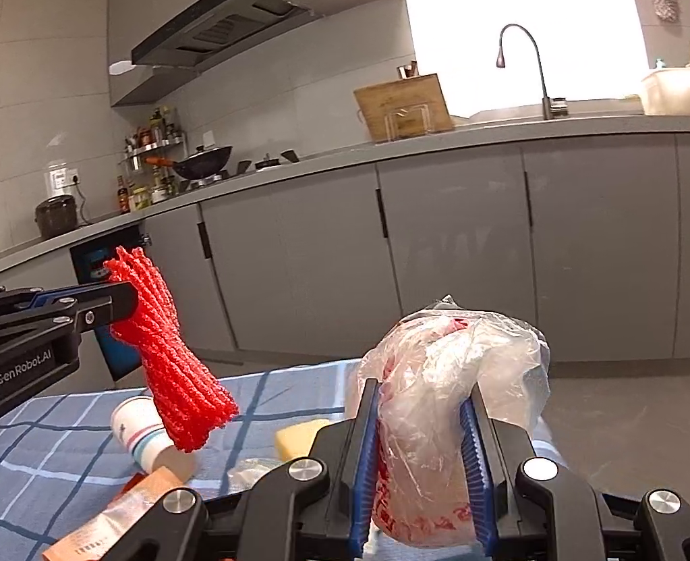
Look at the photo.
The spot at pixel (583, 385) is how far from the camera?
Estimated at 1.078m.
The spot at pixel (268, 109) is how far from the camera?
Estimated at 1.983m.
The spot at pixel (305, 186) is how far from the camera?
Estimated at 1.344m.
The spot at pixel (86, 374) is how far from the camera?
Estimated at 1.544m.
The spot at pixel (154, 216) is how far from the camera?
Estimated at 1.789m.
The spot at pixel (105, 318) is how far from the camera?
Estimated at 0.164m.
